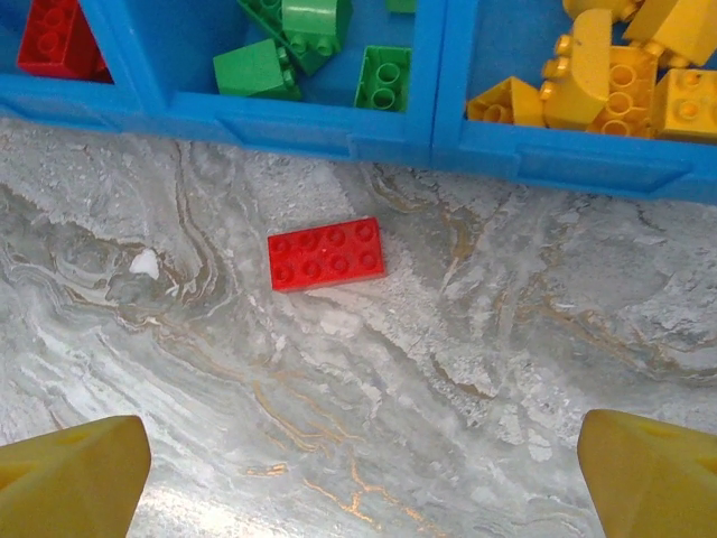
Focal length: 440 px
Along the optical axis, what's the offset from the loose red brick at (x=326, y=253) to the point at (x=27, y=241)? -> ~5.3 cm
